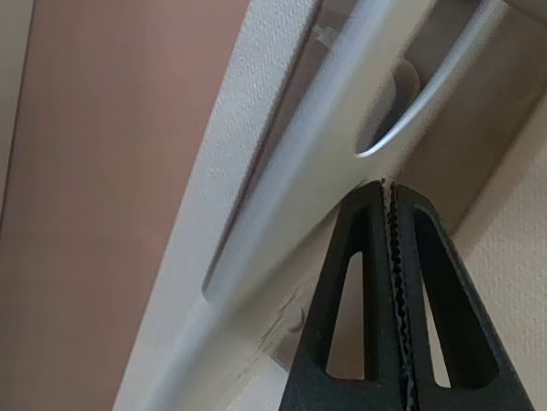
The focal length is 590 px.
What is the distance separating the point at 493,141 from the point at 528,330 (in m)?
0.054

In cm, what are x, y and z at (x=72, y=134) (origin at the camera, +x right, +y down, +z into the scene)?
(-16.8, -5.9, 52.1)

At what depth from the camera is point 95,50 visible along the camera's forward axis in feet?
1.574

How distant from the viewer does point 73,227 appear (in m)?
0.550

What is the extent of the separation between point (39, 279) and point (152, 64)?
0.283 metres

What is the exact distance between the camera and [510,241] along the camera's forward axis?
0.521 feet

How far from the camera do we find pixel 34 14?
52.9cm

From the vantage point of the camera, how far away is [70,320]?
589 millimetres

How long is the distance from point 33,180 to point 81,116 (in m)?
0.109

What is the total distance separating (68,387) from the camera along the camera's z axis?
0.618 metres

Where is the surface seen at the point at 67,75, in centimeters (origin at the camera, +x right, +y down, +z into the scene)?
(-16.8, -10.6, 51.1)

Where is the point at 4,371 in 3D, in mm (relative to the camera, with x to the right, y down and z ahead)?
(-311, 193, 709)

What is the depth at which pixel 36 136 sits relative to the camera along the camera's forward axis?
0.561 m

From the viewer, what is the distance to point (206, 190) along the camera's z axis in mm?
217

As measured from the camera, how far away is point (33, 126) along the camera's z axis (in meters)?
0.561

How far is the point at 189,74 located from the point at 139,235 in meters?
0.145
